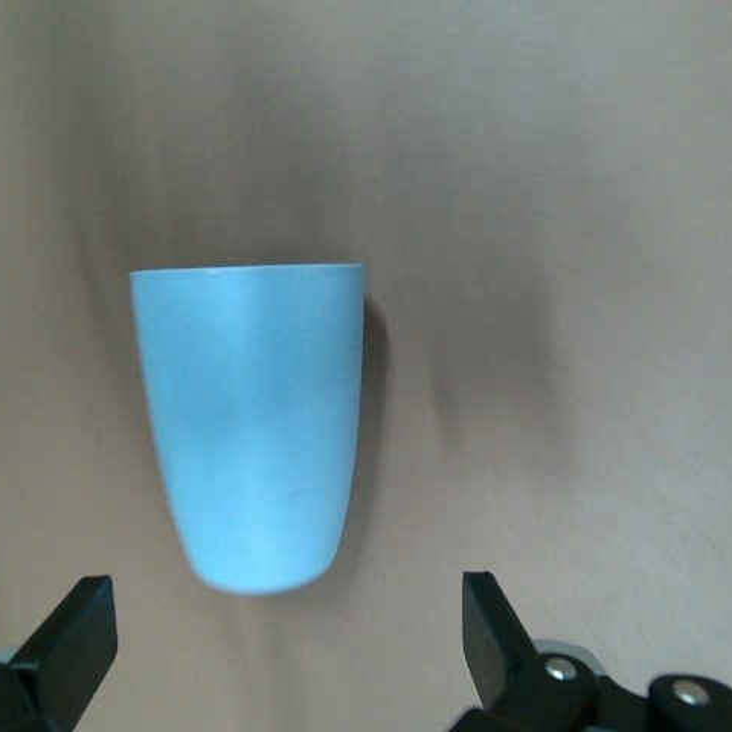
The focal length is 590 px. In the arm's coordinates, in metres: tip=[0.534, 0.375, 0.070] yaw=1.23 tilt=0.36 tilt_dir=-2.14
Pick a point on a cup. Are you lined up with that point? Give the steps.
Cup: at (249, 349)
Going straight down, the gripper lands at: (309, 564)
Error right in the picture ≈ -0.007 m
Error up in the picture ≈ 0.065 m
Picture right, in the arm's axes = (cos(yaw), sin(yaw)) = (cos(1.23), sin(1.23)) = (0.334, 0.942)
Picture up, in the arm's axes = (-sin(yaw), cos(yaw)) = (-0.942, 0.334)
Move = error right × picture right + error up × picture up = -0.007 × (0.334, 0.942) + 0.065 × (-0.942, 0.334) = (-0.064, 0.015) m
Goal = tip + move = (0.534, 0.375) + (-0.064, 0.015) = (0.470, 0.390) m
Length of the move = √((-0.064)² + 0.015²) = 0.066 m
Lined up (within 0.02 m)? 0.066 ≥ 0.02, so no
